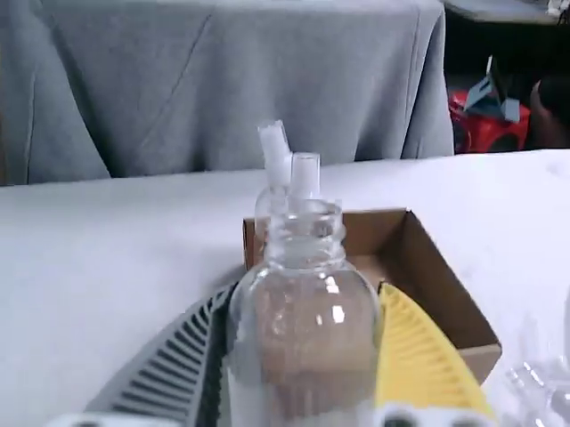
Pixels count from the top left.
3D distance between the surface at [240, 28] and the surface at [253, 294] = 37.2 cm
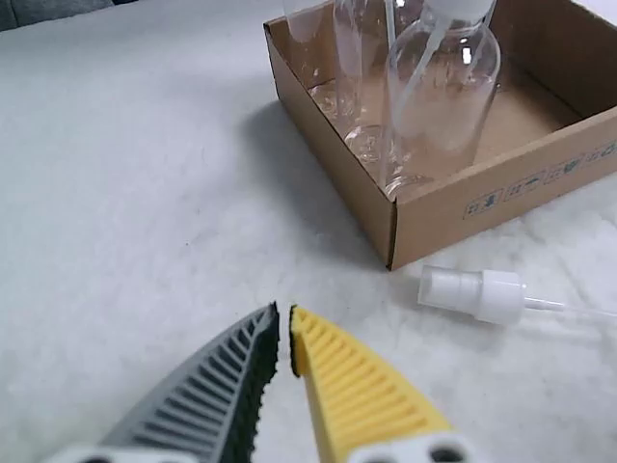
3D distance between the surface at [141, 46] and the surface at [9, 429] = 28.1 cm
